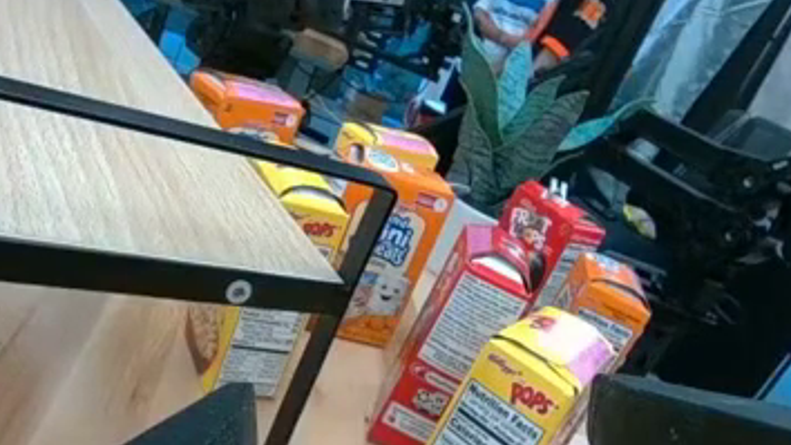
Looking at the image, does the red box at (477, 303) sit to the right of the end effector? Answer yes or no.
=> yes
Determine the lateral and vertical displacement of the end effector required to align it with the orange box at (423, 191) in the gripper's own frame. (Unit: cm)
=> Move the gripper 3.3cm right and 4.4cm down.
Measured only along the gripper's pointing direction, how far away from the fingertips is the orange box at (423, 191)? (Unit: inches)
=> Still 13.7in.
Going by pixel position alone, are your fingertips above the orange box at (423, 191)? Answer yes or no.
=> No.
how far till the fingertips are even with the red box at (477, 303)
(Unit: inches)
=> Roughly 9.8in ahead of the tips.
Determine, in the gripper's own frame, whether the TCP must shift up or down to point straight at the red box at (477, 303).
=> Move down.
